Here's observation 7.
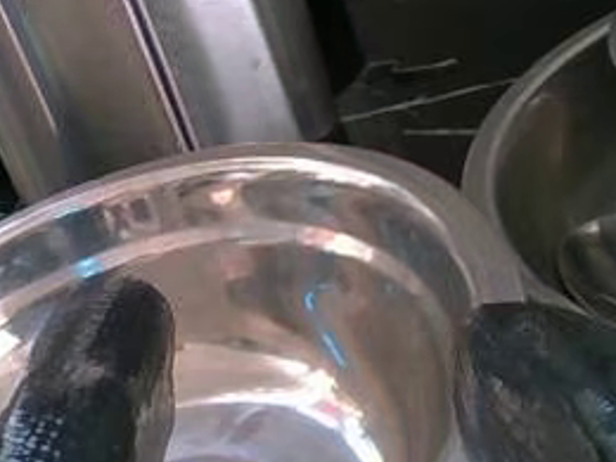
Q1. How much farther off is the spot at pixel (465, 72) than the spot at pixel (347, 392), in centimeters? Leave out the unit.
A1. 15.7

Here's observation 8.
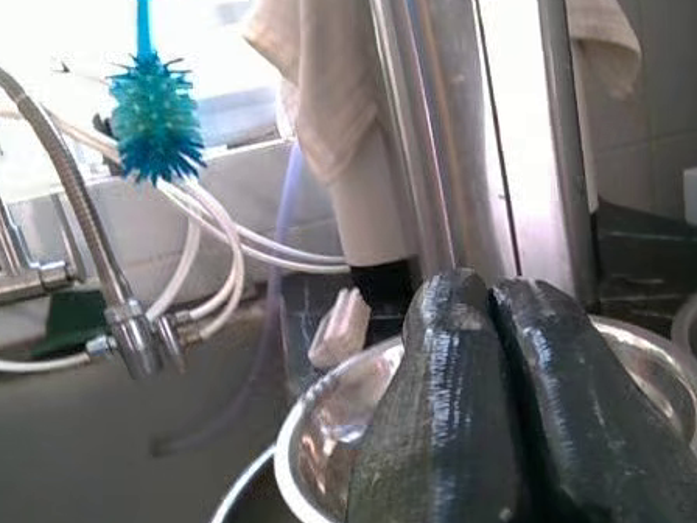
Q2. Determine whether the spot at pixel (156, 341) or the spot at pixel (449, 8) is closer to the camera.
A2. spot at pixel (449, 8)

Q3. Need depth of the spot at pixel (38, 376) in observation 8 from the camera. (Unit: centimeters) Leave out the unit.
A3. 53.7

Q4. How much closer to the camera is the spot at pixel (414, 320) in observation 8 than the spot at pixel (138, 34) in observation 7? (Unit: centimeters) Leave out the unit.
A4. 19.1

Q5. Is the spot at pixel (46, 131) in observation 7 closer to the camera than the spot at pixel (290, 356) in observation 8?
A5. Yes

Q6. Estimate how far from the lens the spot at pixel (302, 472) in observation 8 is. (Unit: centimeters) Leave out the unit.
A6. 20.3

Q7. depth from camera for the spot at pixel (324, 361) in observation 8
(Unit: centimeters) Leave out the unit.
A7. 38.5

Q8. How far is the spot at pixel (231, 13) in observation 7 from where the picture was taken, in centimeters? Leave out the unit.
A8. 28.4

